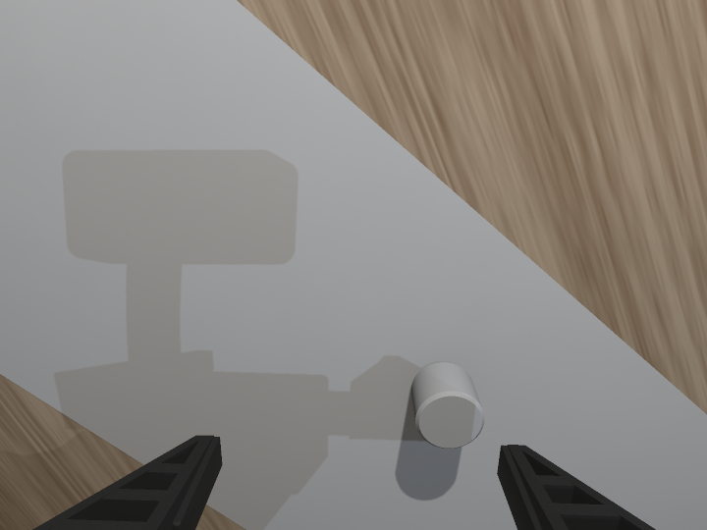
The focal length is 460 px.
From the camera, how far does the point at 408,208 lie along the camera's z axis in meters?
0.195

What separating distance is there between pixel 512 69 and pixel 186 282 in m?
0.163

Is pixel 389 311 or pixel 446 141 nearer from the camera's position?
pixel 446 141

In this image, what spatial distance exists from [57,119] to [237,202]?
0.079m

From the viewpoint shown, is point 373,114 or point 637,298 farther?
point 637,298

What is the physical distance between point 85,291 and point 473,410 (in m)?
0.182

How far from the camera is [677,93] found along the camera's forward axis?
177 millimetres

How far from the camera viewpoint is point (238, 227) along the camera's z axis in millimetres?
200

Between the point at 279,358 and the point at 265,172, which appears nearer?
the point at 265,172

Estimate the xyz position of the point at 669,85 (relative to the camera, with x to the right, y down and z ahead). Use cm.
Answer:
(12.0, -6.8, 17.6)

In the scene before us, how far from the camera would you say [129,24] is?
176mm

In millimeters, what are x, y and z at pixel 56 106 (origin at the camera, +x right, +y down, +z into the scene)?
(-120, -64, 187)

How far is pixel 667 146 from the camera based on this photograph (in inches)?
7.21

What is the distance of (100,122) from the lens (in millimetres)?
188

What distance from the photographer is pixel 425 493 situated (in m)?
0.243

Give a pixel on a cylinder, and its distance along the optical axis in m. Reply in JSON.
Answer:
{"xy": [446, 405], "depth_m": 0.195}

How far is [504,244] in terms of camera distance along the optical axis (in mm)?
198

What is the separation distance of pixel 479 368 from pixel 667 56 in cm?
14.7
